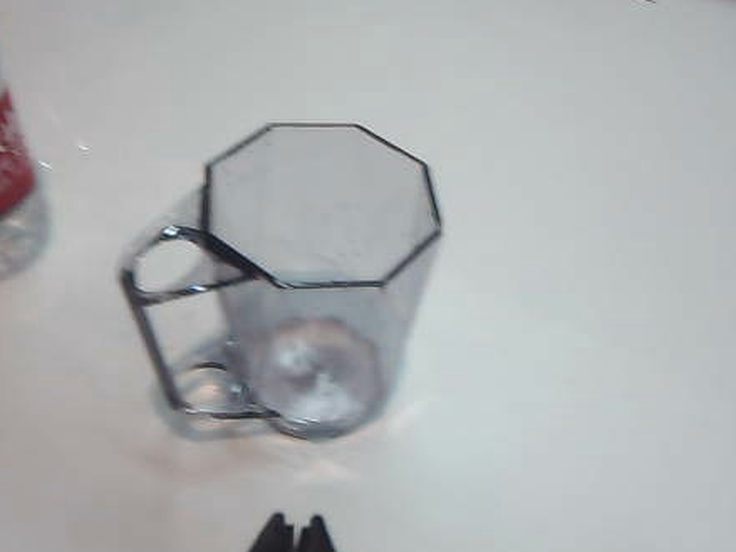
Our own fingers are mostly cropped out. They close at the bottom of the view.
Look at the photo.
Counting only the direction the gripper points, the mug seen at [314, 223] is ahead of the jaw tips by 19.2 centimeters.
